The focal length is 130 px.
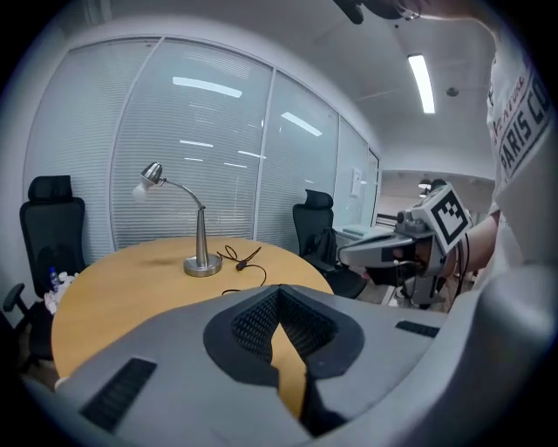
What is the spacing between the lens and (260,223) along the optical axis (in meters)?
1.11

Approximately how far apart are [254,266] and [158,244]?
1.896ft

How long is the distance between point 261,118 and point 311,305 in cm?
127.3

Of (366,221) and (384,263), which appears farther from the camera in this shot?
(366,221)

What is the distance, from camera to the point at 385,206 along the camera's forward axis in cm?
337.0

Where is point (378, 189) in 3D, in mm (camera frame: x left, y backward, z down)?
(-2400, -2640, -754)

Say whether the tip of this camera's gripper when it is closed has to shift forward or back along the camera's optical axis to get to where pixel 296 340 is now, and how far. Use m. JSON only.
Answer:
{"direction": "back", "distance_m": 0.035}

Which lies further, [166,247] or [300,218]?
[300,218]

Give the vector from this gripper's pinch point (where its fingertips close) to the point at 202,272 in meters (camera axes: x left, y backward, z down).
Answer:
(0.272, -0.297, 0.127)

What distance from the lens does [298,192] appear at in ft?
4.22

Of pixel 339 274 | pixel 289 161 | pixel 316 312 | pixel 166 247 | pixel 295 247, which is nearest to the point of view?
pixel 316 312

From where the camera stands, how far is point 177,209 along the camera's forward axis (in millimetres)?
747

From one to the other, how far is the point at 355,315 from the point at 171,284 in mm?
500

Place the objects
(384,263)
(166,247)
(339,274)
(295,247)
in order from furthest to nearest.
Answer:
1. (295,247)
2. (339,274)
3. (166,247)
4. (384,263)

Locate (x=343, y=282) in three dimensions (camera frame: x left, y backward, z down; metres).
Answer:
(-0.511, -0.918, 0.480)

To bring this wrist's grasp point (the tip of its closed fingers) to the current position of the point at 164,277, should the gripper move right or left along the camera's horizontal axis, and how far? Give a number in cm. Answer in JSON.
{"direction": "left", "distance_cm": 40.5}

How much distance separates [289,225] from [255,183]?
0.54 meters

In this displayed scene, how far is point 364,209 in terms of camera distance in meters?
2.34

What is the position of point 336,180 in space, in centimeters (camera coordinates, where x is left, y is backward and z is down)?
(-77.9, -161.0, -54.6)

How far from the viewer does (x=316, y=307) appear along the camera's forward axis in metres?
0.07

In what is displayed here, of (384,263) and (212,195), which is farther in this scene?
(212,195)

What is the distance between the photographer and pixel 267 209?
112.9 centimetres

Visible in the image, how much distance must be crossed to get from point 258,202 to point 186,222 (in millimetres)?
565

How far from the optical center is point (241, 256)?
63.3cm

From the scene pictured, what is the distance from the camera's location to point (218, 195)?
2.912 ft

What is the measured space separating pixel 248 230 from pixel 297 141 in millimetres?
966

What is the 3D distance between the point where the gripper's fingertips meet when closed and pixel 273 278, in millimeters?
392
